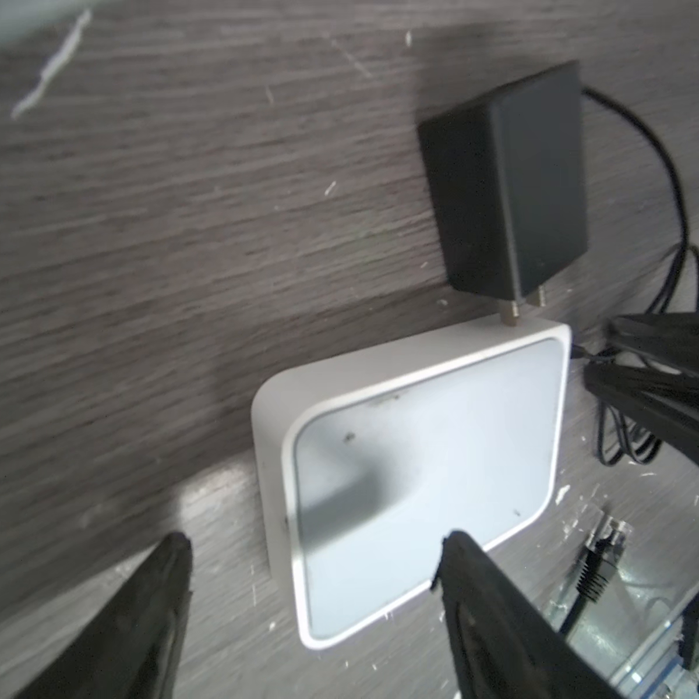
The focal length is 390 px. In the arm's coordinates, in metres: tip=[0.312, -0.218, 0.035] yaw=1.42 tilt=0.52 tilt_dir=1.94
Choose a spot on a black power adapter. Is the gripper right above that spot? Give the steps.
Black power adapter: at (502, 147)
Where the gripper would land: (305, 554)
Gap right in the image ≈ 0.050 m
Gap up in the image ≈ 0.091 m
Image right, in the arm's axes = (cos(yaw), sin(yaw)) = (cos(1.42), sin(1.42)) = (0.150, 0.989)
Image up, in the arm's axes = (-sin(yaw), cos(yaw)) = (-0.989, 0.150)
Move = gap right · image right + gap up · image up = 0.050 · (0.150, 0.989) + 0.091 · (-0.989, 0.150) = (-0.082, 0.063) m
Target = tip + move = (0.312, -0.218) + (-0.082, 0.063) = (0.230, -0.155) m
Length of the move = √((-0.082)² + 0.063²) = 0.103 m
Lined up (within 0.02 m)? 0.103 ≥ 0.02, so no
